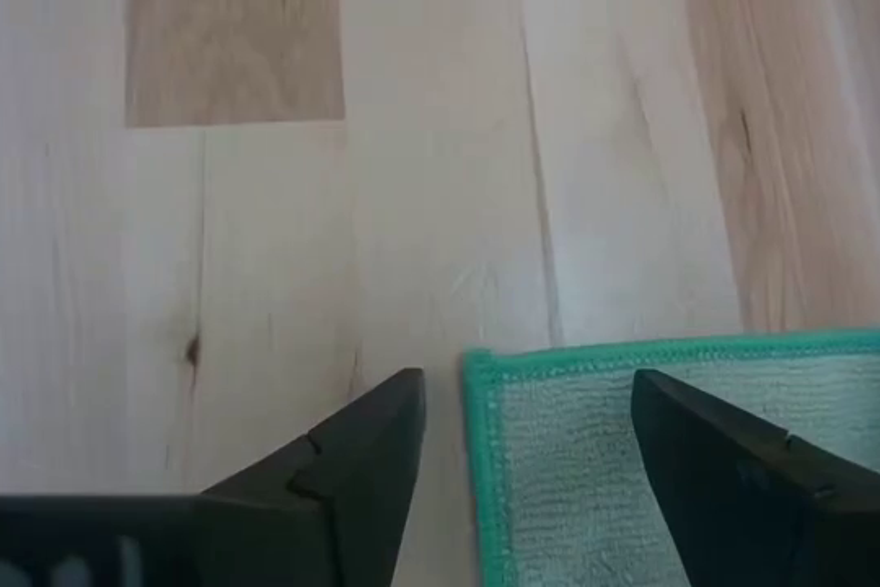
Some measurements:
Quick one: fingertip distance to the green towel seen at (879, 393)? 7.6 cm
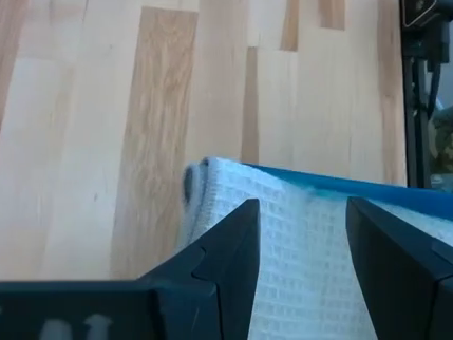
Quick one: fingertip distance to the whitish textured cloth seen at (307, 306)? 11.9 cm
